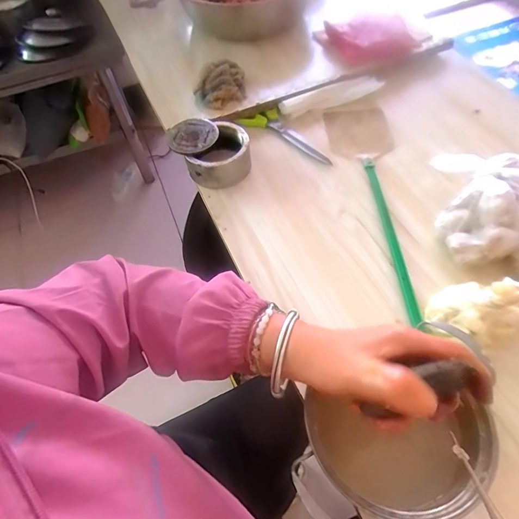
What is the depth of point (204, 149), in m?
0.577
